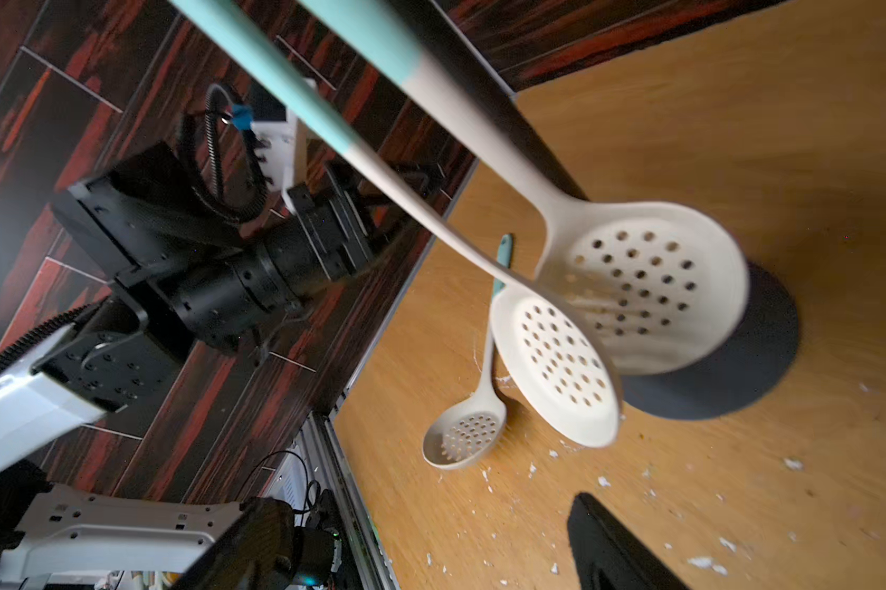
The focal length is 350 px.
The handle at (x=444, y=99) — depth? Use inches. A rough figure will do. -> Around 5 in.
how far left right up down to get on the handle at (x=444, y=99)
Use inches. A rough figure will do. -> Go 0 in right and 4 in up.
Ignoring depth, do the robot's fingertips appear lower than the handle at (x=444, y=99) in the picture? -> Yes.
